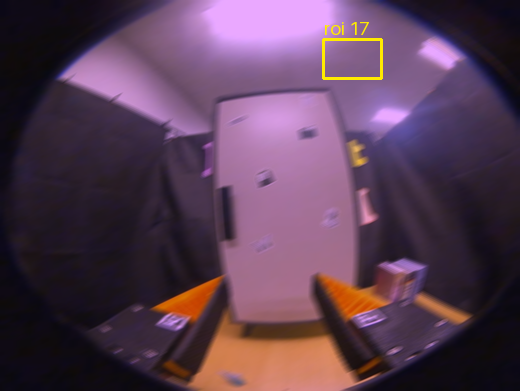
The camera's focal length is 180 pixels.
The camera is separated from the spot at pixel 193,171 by 48.3 in.
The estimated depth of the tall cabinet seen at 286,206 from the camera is 16.4 in.
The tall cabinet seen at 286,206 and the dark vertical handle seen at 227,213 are 5.5 in apart.
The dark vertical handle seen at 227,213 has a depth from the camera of 16.2 in.
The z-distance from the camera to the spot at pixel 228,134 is 18.3 in.
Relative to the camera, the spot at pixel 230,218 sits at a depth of 16.1 in.
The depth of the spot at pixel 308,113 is 17.1 in.
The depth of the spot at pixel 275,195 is 16.7 in.
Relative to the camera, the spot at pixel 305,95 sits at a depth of 17.4 in.
